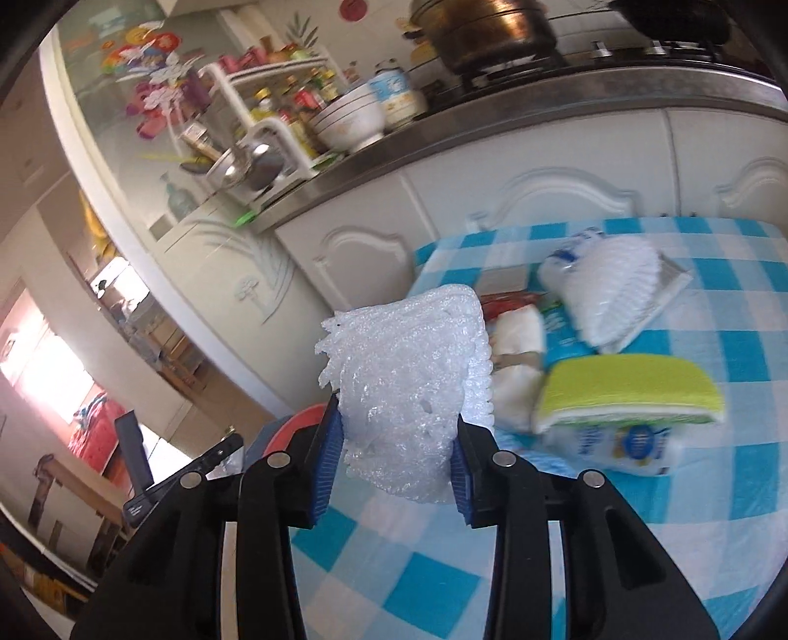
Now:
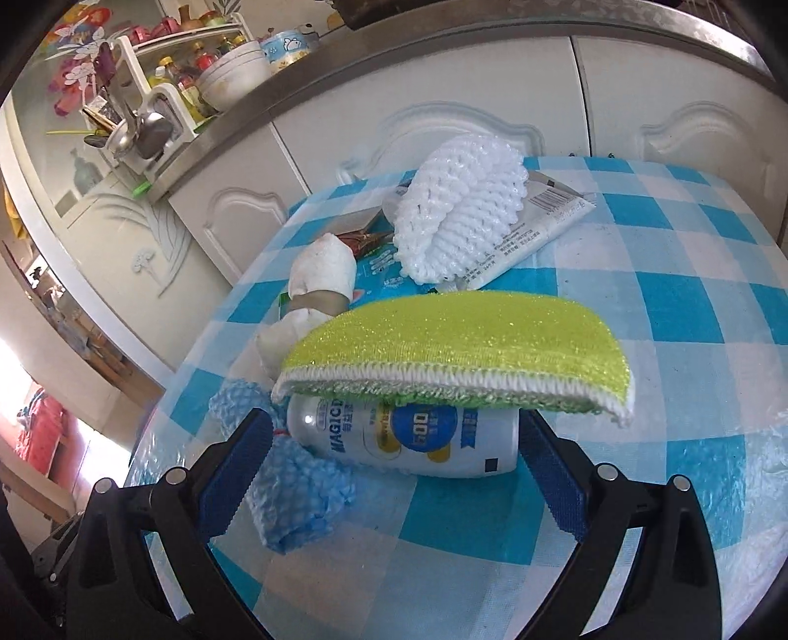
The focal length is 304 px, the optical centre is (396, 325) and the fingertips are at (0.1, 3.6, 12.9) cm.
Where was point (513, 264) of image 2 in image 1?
[643, 328]
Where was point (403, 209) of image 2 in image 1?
[579, 291]
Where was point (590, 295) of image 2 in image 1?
[691, 351]
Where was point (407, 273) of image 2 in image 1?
[584, 339]
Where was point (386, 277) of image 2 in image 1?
[561, 337]
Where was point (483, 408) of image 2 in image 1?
[671, 428]
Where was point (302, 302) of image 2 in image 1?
[514, 360]
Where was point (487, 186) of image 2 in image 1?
[637, 276]
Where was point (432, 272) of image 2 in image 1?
[600, 338]
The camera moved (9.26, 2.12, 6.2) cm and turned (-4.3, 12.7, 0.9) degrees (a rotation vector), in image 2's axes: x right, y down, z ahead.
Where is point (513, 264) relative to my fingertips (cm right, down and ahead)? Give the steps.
In image 1: (643, 328)
Lens distortion: too large to triangulate
Estimated depth ≈ 17.8 cm
Right of the camera ≈ 7.4 cm
Down from the camera ≈ -3.8 cm
Offset = (right, down, depth) - fingertips = (7.4, -3.8, 17.8) - (0.1, 3.6, 12.9) = (7.3, -7.4, 4.9) cm
Is that point where the fingertips would close? no
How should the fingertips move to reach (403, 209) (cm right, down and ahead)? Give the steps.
In image 1: (579, 291)
Lens distortion: too large to triangulate
Estimated depth ≈ 15.8 cm
Right of the camera ≈ 0.4 cm
Down from the camera ≈ -6.3 cm
Offset = (right, down, depth) - fingertips = (0.4, -6.3, 15.8) - (0.1, 3.6, 12.9) = (0.3, -9.9, 2.9) cm
Is that point where the fingertips would close? no
